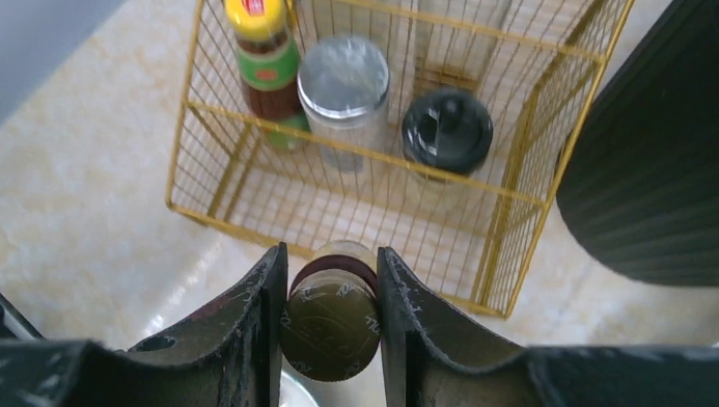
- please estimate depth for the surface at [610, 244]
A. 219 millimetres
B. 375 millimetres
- B.
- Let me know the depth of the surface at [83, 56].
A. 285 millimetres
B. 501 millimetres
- B.
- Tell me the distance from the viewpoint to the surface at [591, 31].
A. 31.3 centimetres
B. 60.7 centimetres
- A.
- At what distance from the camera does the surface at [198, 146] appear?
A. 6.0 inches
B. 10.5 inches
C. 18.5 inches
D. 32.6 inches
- C.
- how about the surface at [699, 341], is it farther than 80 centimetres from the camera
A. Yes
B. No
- B.
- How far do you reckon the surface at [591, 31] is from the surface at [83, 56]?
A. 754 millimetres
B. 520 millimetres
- B.
